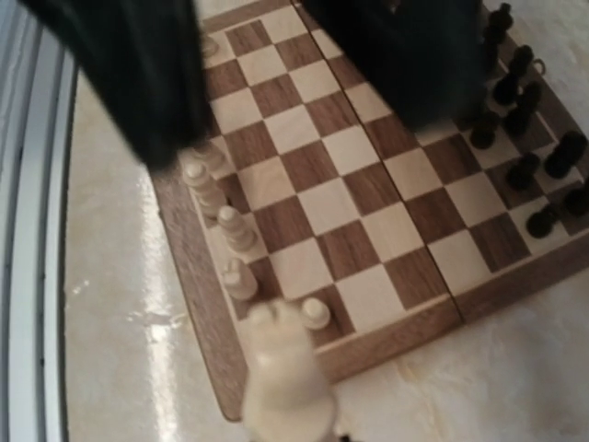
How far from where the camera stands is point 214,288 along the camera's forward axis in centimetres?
27.3

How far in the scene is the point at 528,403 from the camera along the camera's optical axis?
0.830 feet

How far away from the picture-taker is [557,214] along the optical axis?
244 mm

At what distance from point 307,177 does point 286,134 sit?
0.035 m

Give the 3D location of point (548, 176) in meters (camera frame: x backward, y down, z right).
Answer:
(-0.281, -0.029, 0.167)

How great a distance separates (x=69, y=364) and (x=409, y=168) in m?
0.256

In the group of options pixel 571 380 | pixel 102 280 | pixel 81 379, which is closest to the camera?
pixel 571 380

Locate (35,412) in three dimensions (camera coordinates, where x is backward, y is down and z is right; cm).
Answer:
(-27.5, 12.7, -16.9)

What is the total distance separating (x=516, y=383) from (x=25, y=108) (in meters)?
0.437

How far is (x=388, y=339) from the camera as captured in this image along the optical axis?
0.825 ft

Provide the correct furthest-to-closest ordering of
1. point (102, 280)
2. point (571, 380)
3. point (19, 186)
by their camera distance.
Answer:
point (19, 186)
point (102, 280)
point (571, 380)

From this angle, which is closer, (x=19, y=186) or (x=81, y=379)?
(x=81, y=379)

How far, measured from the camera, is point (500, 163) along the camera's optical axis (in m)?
0.287

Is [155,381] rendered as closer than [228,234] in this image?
No

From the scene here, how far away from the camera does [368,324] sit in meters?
0.256

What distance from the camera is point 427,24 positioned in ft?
0.243

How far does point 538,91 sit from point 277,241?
0.186 m

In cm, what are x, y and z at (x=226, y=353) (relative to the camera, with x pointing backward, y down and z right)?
(-25.8, 7.4, -3.6)

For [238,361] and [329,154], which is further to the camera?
[329,154]

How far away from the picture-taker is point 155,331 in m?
0.291

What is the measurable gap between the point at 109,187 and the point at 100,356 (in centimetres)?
12.3

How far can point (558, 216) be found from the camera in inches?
9.60

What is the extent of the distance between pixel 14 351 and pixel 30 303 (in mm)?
35
